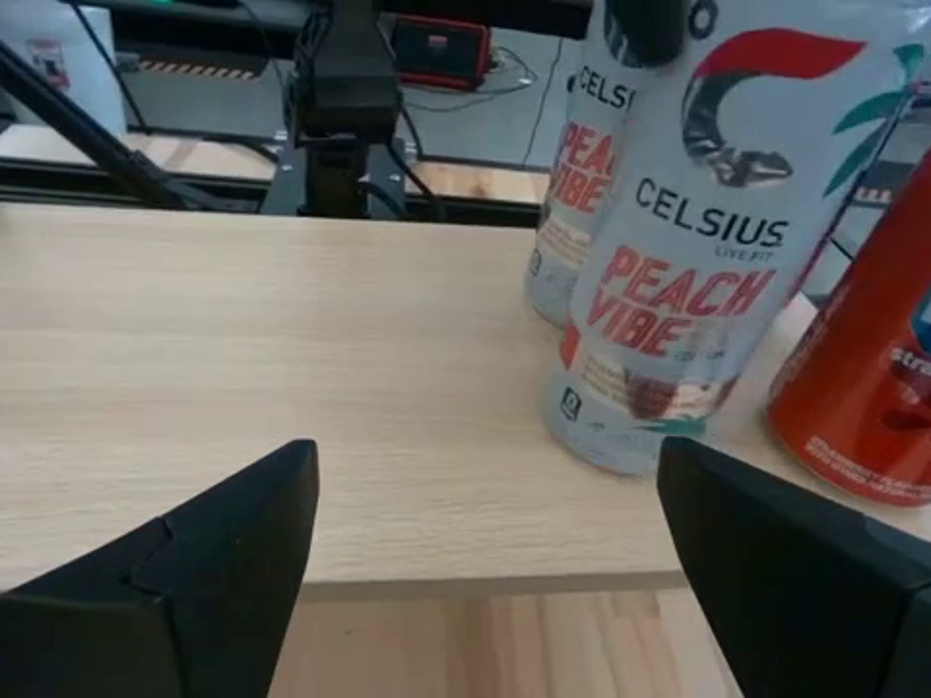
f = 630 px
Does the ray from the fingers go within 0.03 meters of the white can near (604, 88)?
nope
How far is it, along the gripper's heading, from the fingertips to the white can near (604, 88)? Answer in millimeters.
125
